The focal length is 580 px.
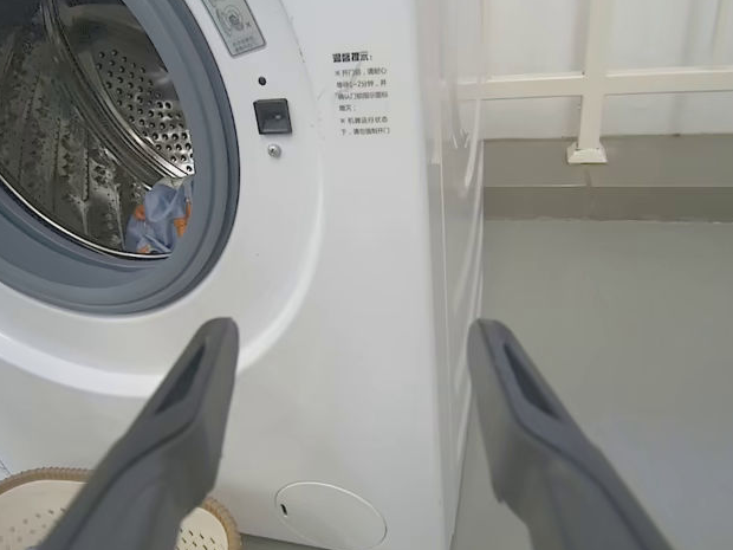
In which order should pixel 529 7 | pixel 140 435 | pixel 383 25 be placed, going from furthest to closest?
pixel 529 7 > pixel 383 25 > pixel 140 435

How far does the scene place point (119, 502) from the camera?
66mm

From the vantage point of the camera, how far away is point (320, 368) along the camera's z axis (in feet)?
1.378

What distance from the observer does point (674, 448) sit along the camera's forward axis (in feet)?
2.142

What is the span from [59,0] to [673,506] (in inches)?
33.71

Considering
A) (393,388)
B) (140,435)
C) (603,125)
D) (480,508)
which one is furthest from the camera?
(603,125)

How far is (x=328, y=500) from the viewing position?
1.667 ft

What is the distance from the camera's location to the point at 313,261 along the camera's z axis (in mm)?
371

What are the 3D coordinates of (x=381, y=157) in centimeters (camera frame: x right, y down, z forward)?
(0.8, -6.5, 31.9)

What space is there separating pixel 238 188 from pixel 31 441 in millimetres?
403

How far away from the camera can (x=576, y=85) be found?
1025 mm

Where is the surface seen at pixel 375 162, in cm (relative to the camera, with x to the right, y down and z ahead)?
(0.4, -6.3, 32.0)

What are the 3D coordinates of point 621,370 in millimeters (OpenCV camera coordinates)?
(323, 121, 764)

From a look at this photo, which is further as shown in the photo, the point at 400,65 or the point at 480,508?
the point at 480,508

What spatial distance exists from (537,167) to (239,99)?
0.879 metres

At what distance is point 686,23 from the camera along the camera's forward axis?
97.5cm

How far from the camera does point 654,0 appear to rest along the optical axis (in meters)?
0.964

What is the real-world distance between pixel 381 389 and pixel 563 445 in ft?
1.145

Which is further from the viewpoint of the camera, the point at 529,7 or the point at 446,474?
the point at 529,7

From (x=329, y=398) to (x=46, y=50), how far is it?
538mm

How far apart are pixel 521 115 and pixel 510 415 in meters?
1.131

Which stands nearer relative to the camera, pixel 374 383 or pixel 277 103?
pixel 277 103

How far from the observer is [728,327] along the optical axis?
0.811 m
